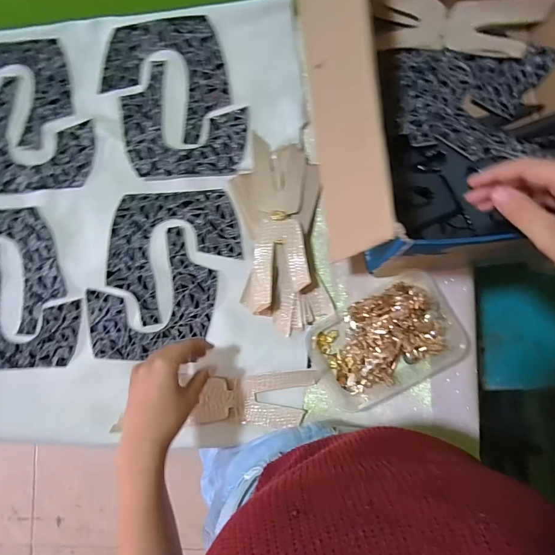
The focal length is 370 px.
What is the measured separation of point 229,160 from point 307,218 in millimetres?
139

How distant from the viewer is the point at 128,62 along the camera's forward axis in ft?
1.81

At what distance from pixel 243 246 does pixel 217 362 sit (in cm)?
16.3

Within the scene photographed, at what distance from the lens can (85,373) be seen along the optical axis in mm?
510

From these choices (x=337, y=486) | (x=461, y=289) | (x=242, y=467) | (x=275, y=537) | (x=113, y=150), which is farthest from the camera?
(x=113, y=150)

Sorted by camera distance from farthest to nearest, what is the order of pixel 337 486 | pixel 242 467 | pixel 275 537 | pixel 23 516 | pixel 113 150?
pixel 23 516, pixel 113 150, pixel 242 467, pixel 337 486, pixel 275 537

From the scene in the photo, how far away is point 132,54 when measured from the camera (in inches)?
21.69

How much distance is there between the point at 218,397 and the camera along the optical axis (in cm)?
48.8

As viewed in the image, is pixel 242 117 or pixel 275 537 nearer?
pixel 275 537

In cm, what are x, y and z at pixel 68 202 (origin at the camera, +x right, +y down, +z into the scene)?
(-29.7, -10.4, 52.4)

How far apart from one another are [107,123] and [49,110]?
0.307 ft

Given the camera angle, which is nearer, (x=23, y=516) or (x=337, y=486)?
(x=337, y=486)

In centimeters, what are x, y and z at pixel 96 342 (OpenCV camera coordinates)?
(-25.6, 9.3, 51.2)

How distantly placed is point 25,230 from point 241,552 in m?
0.53

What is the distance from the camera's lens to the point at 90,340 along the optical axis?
51.5 centimetres

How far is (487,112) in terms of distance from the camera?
1.586ft

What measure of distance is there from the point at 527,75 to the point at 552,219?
1.090 feet

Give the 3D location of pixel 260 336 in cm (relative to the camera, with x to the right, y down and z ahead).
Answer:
(-2.4, 8.3, 49.9)

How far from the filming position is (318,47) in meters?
0.42

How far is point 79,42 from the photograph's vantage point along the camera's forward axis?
564 mm

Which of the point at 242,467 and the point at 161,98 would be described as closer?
the point at 242,467

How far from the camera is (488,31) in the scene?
19.60 inches

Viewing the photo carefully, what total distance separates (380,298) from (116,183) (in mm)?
395
